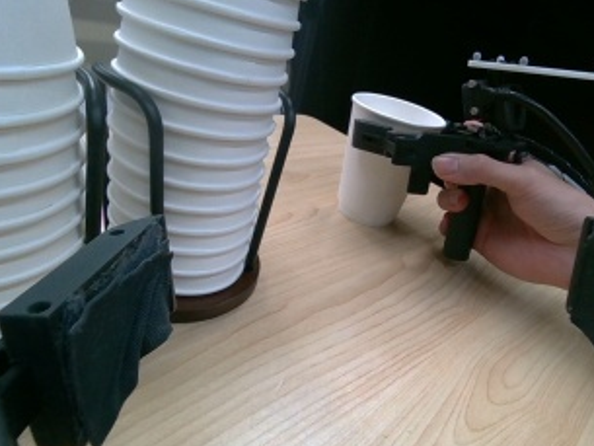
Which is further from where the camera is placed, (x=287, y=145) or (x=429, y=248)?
(x=429, y=248)

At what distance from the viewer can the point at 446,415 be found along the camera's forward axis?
23.2 cm

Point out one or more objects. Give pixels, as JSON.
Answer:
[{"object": "cup", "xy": [374, 160]}]

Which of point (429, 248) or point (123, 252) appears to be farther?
point (429, 248)

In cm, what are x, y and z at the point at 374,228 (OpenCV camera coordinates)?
(7.7, 0.6, 40.9)

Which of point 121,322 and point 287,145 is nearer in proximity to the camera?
point 121,322

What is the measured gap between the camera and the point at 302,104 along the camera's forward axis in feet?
5.360

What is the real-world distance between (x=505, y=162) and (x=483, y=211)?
0.057 metres

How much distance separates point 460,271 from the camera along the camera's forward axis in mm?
373

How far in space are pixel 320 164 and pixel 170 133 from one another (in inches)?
13.06

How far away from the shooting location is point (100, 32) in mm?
1456

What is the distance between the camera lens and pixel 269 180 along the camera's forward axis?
0.261 meters

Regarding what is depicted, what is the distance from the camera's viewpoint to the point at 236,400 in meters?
0.215

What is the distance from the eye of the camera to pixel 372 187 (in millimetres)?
388

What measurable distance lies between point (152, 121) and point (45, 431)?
152 mm

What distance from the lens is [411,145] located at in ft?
1.024

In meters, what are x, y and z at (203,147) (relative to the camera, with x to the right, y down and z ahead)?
(-0.045, -0.037, 0.210)

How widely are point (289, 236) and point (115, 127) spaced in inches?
7.00
